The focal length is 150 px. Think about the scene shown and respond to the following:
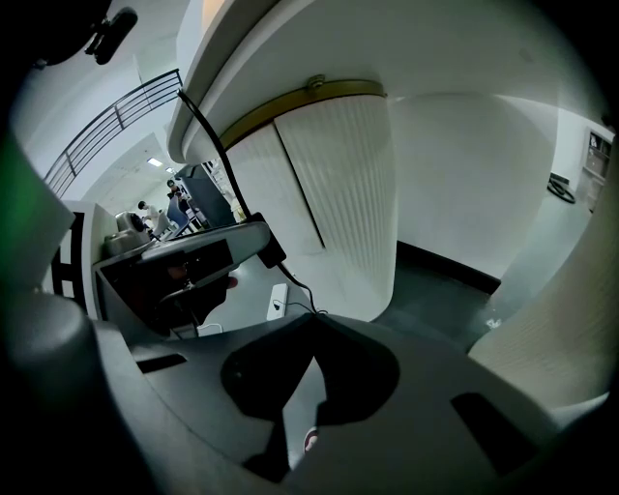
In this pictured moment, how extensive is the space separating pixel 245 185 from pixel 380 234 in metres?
0.281

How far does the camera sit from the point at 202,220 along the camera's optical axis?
7.288 feet

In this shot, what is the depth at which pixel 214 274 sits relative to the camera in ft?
0.290

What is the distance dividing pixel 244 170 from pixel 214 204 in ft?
6.220

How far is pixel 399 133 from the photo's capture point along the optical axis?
0.394 metres

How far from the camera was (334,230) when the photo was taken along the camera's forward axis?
253 mm

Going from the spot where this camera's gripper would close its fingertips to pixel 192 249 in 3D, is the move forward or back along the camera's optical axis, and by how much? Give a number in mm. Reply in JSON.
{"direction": "back", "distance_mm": 29}

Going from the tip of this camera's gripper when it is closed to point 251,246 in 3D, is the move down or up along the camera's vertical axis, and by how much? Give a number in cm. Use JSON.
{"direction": "up", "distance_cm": 5.1}

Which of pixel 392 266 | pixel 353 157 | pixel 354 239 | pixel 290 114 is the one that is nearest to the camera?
pixel 290 114

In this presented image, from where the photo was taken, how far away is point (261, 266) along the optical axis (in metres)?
1.109

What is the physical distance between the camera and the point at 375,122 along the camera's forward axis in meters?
0.178

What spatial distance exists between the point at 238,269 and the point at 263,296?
471 millimetres

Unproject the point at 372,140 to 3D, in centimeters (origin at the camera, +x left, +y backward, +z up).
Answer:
(-9.1, -18.8, 15.9)

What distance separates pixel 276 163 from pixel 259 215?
91 mm

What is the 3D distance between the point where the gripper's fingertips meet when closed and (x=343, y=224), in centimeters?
17.6

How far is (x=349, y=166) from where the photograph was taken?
19.4cm

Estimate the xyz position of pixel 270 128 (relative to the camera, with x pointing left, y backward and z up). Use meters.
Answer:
(0.054, -0.153, 0.147)

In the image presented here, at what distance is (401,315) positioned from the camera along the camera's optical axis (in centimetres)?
53.6

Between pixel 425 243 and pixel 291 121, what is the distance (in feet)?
2.420

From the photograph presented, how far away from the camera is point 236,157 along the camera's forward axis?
0.626 ft

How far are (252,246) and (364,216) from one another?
0.200 metres

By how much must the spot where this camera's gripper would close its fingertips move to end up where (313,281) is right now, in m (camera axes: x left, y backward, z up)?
(-0.008, -0.258, -0.044)

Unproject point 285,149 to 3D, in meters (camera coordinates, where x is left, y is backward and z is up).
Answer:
(0.036, -0.171, 0.124)

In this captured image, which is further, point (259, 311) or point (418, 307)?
point (259, 311)

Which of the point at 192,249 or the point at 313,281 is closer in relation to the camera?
the point at 192,249

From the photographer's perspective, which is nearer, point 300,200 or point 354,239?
point 300,200

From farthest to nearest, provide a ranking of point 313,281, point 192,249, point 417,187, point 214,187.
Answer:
point 214,187 > point 417,187 > point 313,281 > point 192,249
